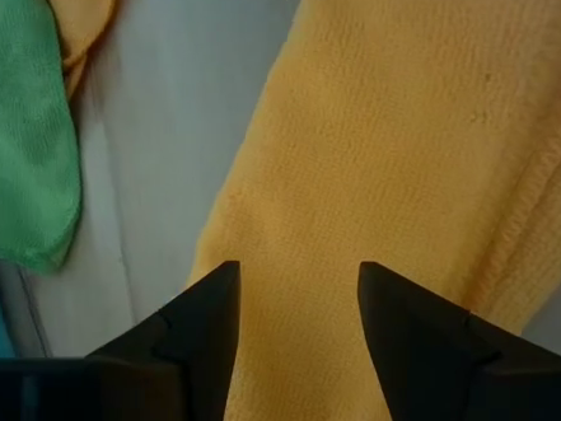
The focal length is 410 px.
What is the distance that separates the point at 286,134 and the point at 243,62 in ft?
0.176

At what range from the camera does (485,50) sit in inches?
4.42

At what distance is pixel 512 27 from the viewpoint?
0.109 metres

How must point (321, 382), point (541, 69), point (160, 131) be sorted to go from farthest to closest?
point (160, 131)
point (321, 382)
point (541, 69)

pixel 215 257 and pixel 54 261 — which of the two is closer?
pixel 215 257

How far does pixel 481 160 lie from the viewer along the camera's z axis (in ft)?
0.368

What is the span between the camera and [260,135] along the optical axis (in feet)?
0.461

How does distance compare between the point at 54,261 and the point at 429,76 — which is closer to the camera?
the point at 429,76

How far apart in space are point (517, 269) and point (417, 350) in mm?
53

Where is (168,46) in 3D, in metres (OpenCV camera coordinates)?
(-0.053, -0.077, 0.192)

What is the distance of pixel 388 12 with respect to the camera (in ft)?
0.408

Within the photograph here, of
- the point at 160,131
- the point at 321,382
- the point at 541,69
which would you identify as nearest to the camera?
the point at 541,69

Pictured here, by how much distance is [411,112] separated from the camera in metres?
0.122

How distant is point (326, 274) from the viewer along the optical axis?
0.430 feet

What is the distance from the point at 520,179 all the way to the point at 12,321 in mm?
251

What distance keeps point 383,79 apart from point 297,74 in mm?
28

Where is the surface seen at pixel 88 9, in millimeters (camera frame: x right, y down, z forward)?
(-99, -103, 208)

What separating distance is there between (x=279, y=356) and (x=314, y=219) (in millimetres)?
46

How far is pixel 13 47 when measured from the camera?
204mm

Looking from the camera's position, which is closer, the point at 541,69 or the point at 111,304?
the point at 541,69

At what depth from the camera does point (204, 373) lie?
67mm

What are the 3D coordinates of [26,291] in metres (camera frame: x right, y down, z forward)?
(-0.141, 0.045, 0.222)

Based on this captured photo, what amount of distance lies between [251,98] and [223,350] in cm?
11.3
